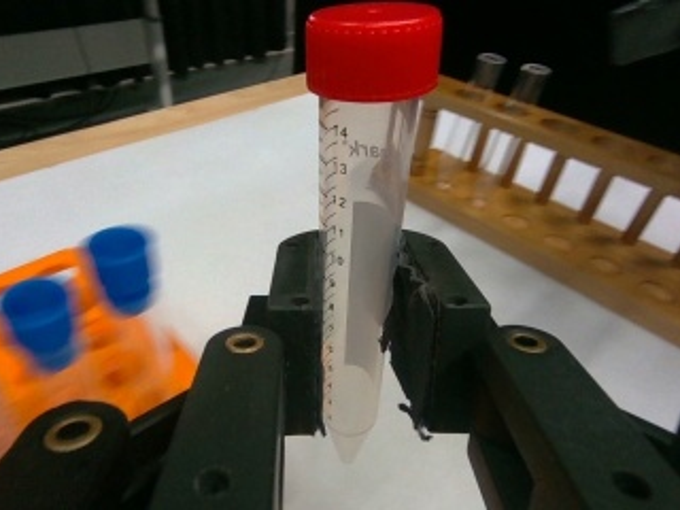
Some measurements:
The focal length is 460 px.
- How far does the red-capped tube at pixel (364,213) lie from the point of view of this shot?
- 7.3 cm
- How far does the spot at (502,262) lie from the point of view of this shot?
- 31.3 cm
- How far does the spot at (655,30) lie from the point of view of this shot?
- 22.1 cm
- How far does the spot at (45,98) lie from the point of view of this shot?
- 186.6 cm
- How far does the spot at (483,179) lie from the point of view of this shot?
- 36.6 cm
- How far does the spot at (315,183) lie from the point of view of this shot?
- 36.9 cm
